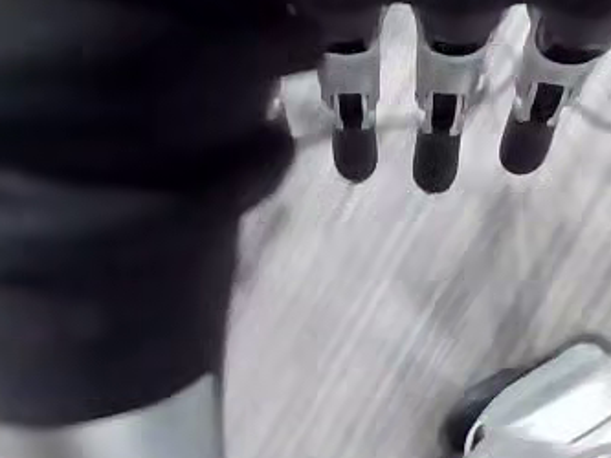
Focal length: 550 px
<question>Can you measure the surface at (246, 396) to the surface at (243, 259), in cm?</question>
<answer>The distance from the surface at (246, 396) to the surface at (243, 259) is 17.6 centimeters.</answer>
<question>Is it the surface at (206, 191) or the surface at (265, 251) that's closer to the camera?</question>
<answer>Comparing how far the surface at (206, 191) and the surface at (265, 251) are from the camera, the nearer is the surface at (206, 191).</answer>
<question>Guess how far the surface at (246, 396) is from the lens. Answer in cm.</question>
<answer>The distance from the camera to the surface at (246, 396) comes out to 69.5 centimeters.</answer>
